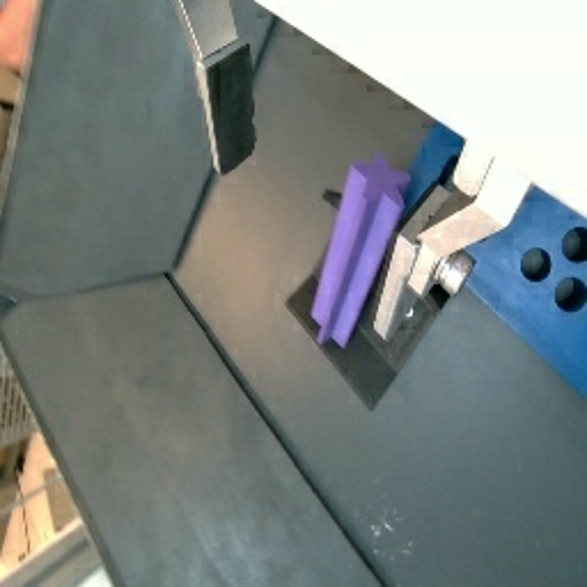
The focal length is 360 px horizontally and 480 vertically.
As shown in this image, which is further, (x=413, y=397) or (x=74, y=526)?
(x=74, y=526)

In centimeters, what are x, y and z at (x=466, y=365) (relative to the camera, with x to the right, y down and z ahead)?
(16.7, 5.0, 33.0)

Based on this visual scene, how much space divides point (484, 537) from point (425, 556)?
61 mm

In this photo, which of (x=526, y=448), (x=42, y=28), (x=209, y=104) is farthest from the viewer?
(x=42, y=28)

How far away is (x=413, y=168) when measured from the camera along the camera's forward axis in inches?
11.51

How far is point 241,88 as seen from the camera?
141 mm

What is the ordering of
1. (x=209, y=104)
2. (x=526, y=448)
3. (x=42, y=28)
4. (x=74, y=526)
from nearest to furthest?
(x=209, y=104) < (x=526, y=448) < (x=42, y=28) < (x=74, y=526)

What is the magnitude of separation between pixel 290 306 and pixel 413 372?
134mm

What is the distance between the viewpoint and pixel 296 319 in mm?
376

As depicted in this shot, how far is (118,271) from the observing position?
0.492m

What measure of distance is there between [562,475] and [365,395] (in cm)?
16.9

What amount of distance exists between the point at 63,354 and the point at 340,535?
38.6 centimetres

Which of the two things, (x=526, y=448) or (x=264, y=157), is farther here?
(x=264, y=157)

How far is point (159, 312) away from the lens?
1.597 ft

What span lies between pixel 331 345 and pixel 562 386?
198mm

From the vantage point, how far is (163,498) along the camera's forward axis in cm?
40.6

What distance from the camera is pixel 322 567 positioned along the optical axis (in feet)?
1.261

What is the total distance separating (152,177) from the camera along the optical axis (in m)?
0.445

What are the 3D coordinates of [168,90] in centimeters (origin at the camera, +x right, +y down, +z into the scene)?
(-13.5, -17.4, 40.5)

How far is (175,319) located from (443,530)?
1.199 feet

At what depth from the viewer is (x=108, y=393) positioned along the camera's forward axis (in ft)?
1.465

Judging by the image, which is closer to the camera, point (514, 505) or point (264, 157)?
point (514, 505)

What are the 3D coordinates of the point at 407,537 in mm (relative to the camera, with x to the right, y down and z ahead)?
(126, 192, 372)
